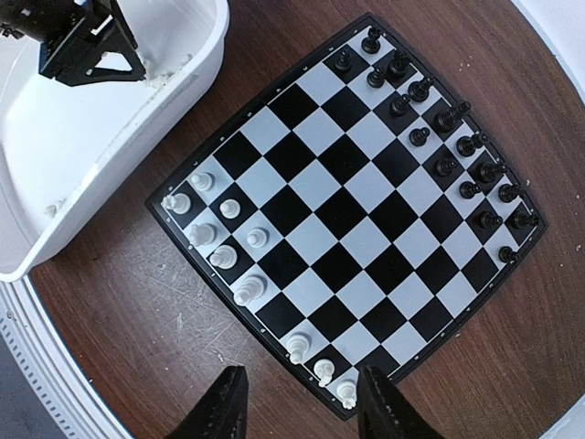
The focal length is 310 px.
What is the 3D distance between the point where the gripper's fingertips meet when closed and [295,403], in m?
0.22

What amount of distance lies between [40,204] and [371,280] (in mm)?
372

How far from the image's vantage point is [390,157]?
0.25 m

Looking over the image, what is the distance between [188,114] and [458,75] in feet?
0.89

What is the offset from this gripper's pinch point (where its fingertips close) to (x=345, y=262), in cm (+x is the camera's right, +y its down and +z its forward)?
(3.8, -1.7, 16.0)

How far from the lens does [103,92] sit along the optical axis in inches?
10.88

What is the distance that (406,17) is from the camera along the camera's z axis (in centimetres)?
26.7

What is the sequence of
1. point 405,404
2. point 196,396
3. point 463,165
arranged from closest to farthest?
point 405,404 < point 463,165 < point 196,396

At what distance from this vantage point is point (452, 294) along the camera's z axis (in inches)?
9.77

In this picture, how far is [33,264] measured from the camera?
207mm

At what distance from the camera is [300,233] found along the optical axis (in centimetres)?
25.4

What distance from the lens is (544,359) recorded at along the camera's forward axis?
0.26 metres

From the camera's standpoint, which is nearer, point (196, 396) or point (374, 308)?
point (374, 308)

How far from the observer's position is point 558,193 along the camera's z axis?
0.849 feet

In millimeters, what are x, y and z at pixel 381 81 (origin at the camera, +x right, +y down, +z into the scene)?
(73, -117, 245)

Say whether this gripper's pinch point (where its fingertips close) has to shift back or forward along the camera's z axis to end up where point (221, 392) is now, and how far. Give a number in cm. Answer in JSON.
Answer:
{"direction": "back", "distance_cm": 1.8}

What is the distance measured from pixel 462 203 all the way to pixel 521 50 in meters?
0.22

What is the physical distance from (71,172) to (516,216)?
0.46 meters

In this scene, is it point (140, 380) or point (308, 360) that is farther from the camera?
point (140, 380)

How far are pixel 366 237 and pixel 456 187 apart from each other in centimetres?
9.3

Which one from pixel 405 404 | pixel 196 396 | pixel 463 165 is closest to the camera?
pixel 405 404

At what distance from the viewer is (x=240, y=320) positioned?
25.7 cm

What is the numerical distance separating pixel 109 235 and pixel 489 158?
379 millimetres

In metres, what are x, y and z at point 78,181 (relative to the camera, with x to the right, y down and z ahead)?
(-0.236, -0.038, 0.276)

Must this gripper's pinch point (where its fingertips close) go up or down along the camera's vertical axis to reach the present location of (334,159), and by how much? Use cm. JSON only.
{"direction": "up", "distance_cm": 10.2}

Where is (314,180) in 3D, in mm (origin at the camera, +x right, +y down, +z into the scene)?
(14, -30, 253)

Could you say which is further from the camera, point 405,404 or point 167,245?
point 167,245
